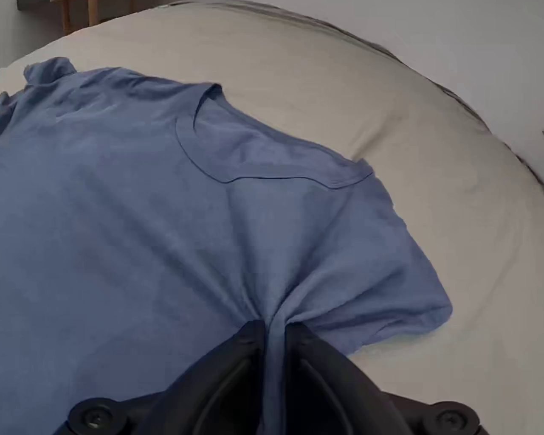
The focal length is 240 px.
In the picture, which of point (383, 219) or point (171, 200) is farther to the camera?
point (383, 219)

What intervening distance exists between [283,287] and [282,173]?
0.291ft

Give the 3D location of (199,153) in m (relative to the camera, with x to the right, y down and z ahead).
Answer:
(-0.056, -0.050, 0.179)

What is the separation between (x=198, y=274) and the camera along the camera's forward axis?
0.432ft

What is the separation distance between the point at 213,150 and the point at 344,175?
111mm

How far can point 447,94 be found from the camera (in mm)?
754

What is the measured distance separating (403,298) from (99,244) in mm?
202

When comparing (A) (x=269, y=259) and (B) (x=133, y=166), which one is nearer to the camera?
(A) (x=269, y=259)

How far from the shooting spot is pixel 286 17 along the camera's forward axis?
0.677 metres

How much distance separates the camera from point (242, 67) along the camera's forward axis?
30.3 cm

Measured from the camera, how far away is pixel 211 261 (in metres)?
0.137

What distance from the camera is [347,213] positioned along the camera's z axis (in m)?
0.175

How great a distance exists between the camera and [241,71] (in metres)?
0.293

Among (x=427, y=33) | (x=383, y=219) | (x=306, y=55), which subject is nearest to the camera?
(x=383, y=219)

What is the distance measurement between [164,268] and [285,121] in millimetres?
187

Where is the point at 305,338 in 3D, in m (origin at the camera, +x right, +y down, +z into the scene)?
(0.013, 0.048, 0.086)

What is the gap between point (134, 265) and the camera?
0.127 metres

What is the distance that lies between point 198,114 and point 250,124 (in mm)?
52

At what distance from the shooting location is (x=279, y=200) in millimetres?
163

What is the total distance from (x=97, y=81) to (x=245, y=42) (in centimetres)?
29.3

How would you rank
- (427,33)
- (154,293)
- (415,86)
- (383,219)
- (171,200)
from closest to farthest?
(154,293) → (171,200) → (383,219) → (415,86) → (427,33)

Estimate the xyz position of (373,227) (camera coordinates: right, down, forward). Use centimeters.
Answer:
(7.5, 0.7, 16.9)

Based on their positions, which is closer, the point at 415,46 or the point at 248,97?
the point at 248,97
